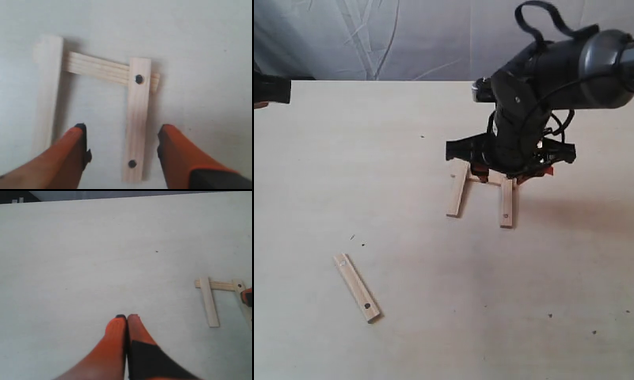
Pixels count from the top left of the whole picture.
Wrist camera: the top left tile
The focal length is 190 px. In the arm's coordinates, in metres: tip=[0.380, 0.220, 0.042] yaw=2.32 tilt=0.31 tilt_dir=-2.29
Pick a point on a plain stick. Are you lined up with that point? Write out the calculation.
Plain stick: pixel (47, 90)
Going straight down, the gripper lands at: (125, 120)
Offset right in the image ≈ -0.067 m
Offset up in the image ≈ 0.024 m
Image right, in the arm's axes = (cos(yaw), sin(yaw)) = (cos(2.32), sin(2.32)) = (-0.681, 0.732)
Image up, in the arm's axes = (-sin(yaw), cos(yaw)) = (-0.732, -0.681)
Move = offset right × image right + offset up × image up = -0.067 × (-0.681, 0.732) + 0.024 × (-0.732, -0.681) = (0.028, -0.065) m
Target = tip + move = (0.380, 0.220) + (0.028, -0.065) = (0.408, 0.155) m
Length of the move = √(0.028² + (-0.065)²) = 0.071 m
Lined up (within 0.02 m)? 0.071 ≥ 0.02, so no
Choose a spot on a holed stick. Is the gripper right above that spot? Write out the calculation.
Holed stick: pixel (138, 118)
Going straight down, the gripper lands at: (125, 120)
Offset right in the image ≈ 0.011 m
Offset up in the image ≈ 0.001 m
Image right, in the arm's axes = (cos(yaw), sin(yaw)) = (cos(2.32), sin(2.32)) = (-0.681, 0.732)
Image up, in the arm's axes = (-sin(yaw), cos(yaw)) = (-0.732, -0.681)
Move = offset right × image right + offset up × image up = 0.011 × (-0.681, 0.732) + 0.001 × (-0.732, -0.681) = (-0.008, 0.007) m
Target = tip + move = (0.380, 0.220) + (-0.008, 0.007) = (0.372, 0.227) m
Length of the move = √((-0.008)² + 0.007²) = 0.011 m
Lined up (within 0.02 m)? 0.011 < 0.02, so yes
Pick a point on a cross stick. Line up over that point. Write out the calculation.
Cross stick: pixel (99, 68)
Going straight down, the gripper lands at: (125, 120)
Offset right in the image ≈ -0.025 m
Offset up in the image ≈ 0.045 m
Image right, in the arm's axes = (cos(yaw), sin(yaw)) = (cos(2.32), sin(2.32)) = (-0.681, 0.732)
Image up, in the arm's axes = (-sin(yaw), cos(yaw)) = (-0.732, -0.681)
Move = offset right × image right + offset up × image up = -0.025 × (-0.681, 0.732) + 0.045 × (-0.732, -0.681) = (-0.016, -0.049) m
Target = tip + move = (0.380, 0.220) + (-0.016, -0.049) = (0.364, 0.171) m
Length of the move = √((-0.016)² + (-0.049)²) = 0.052 m
Lined up to begin with (within 0.02 m)? 0.052 ≥ 0.02, so no
